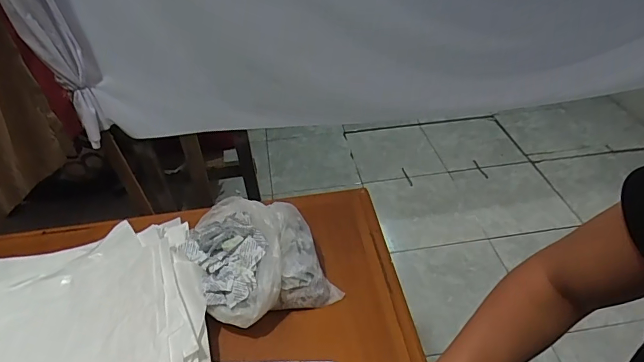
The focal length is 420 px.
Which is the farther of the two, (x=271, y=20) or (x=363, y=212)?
(x=271, y=20)

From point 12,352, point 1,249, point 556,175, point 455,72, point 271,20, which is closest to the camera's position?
point 12,352

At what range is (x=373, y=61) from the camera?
2.858 feet

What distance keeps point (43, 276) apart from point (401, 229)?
119.8 centimetres

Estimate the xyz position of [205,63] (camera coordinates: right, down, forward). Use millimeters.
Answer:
(-239, -239, 857)

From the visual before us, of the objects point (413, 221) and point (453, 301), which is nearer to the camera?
point (453, 301)

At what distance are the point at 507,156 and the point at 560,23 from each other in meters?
0.981

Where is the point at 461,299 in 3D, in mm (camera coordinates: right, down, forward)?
(453, 383, 1360)

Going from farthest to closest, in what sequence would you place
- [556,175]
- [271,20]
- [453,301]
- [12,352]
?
[556,175] → [453,301] → [271,20] → [12,352]

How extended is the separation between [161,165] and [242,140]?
29.8 cm

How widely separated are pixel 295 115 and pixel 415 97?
0.959 feet

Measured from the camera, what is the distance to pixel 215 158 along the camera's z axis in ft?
5.024

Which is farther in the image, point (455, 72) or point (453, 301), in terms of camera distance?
point (453, 301)

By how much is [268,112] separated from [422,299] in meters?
0.804

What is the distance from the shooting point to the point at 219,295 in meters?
0.532

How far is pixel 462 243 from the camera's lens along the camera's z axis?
153.4 cm

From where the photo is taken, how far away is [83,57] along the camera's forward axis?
30.80 inches

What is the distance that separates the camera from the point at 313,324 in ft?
1.830

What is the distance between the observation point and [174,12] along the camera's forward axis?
80.9cm

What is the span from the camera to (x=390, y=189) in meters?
1.738

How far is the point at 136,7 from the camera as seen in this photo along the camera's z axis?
2.693 ft

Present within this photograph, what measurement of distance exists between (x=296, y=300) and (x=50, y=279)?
1.111ft

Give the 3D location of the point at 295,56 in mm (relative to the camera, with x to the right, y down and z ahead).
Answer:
(-54, -257, 868)
